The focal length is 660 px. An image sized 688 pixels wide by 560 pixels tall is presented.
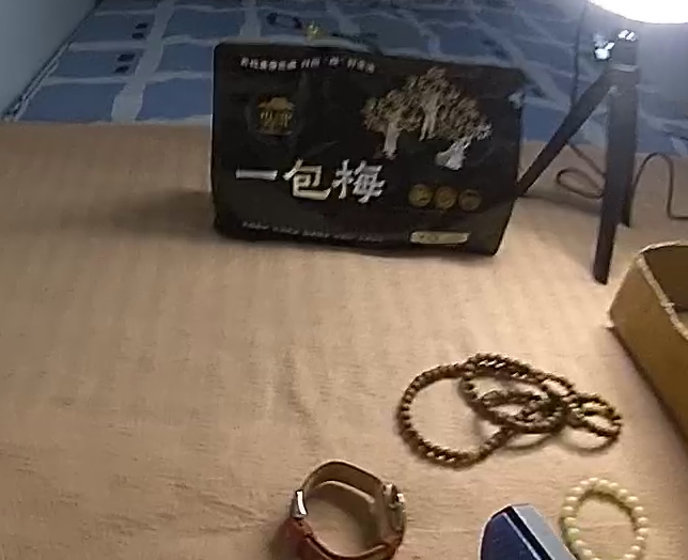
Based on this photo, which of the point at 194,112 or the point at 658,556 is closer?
the point at 658,556

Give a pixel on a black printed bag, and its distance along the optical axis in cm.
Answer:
[368, 162], 49.4 cm

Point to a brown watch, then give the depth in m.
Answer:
(346, 533), 0.320 m

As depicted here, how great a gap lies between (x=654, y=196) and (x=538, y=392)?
0.385 metres

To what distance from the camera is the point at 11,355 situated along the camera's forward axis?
1.240 feet

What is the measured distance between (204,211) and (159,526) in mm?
292

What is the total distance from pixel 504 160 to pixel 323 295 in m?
0.177

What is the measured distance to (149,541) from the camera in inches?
11.76

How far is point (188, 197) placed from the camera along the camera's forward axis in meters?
0.547

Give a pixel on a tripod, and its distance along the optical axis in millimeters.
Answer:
(619, 125), 509 millimeters

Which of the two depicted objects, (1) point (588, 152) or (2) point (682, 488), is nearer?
(2) point (682, 488)

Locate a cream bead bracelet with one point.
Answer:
(607,530)

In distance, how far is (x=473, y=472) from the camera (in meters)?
0.362

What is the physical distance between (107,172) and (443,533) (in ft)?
1.399

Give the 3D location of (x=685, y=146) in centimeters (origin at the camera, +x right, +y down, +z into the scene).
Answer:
(49.9, -19.1, 84.6)

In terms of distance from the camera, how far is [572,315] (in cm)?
49.0

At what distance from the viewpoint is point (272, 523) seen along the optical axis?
320 mm

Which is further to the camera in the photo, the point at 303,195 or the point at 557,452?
the point at 303,195

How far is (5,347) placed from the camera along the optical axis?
0.383 metres

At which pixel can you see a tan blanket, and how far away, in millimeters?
[95, 392], 367 millimeters

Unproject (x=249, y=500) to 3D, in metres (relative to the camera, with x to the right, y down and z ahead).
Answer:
(-0.047, 0.115, 0.328)

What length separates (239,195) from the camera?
488 millimetres
